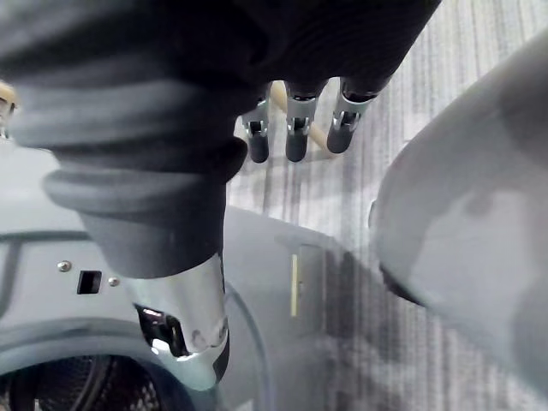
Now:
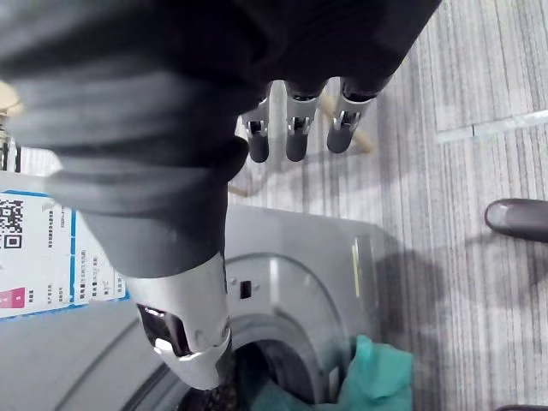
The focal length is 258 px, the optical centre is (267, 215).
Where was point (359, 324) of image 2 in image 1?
[291, 351]
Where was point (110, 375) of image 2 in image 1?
out of view
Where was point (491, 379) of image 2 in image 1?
out of view
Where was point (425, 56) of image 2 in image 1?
hidden
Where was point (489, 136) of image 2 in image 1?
hidden
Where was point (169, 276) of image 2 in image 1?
on the gripper
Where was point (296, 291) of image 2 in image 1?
hidden
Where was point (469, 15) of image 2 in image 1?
[445, 23]
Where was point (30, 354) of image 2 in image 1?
out of view
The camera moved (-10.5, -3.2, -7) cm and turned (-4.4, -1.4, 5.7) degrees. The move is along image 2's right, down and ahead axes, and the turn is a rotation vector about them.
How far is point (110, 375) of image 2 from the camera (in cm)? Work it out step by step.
Same point in image 1: out of view, so can't triangulate
Depth by eye ≈ 16.7 cm
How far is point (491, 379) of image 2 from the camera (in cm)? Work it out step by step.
Same point in image 1: out of view, so can't triangulate
Depth by eye ≈ 47.9 cm
